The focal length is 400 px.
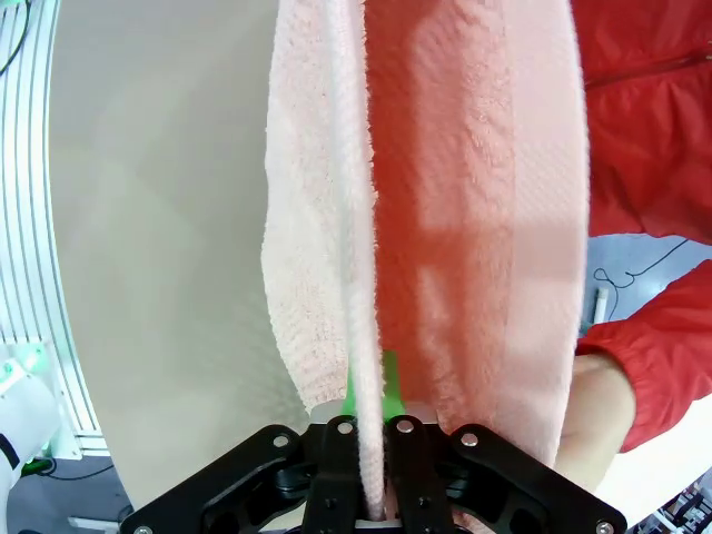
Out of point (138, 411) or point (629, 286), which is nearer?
point (138, 411)

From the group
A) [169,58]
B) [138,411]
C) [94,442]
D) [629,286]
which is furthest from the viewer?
[629,286]

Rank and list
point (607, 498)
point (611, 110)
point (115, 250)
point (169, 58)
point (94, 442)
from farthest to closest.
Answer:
1. point (607, 498)
2. point (94, 442)
3. point (115, 250)
4. point (169, 58)
5. point (611, 110)

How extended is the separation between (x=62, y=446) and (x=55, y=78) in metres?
0.628

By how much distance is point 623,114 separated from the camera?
32.6 centimetres

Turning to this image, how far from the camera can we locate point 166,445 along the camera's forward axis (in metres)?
0.478

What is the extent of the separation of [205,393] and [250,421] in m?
0.072

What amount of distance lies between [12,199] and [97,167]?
274mm

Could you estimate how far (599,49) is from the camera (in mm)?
337

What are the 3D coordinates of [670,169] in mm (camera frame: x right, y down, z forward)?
(307, -103, 299)

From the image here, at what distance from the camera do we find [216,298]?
451mm

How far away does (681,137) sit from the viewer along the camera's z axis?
27.2cm

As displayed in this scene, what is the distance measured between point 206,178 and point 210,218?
4.5 cm

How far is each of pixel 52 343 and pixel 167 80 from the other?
47.6 cm

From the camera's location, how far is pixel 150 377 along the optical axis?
452 millimetres

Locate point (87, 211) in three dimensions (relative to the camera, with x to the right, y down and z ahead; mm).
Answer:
(-313, -73, 391)

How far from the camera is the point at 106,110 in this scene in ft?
1.212

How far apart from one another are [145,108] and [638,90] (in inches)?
20.68

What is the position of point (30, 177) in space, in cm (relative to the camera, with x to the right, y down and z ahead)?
(-51.5, -15.3, 47.2)

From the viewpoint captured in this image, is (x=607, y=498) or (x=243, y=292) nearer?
(x=243, y=292)

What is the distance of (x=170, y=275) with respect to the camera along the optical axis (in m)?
0.432

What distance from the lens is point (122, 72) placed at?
363mm

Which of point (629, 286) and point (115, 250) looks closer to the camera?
point (115, 250)
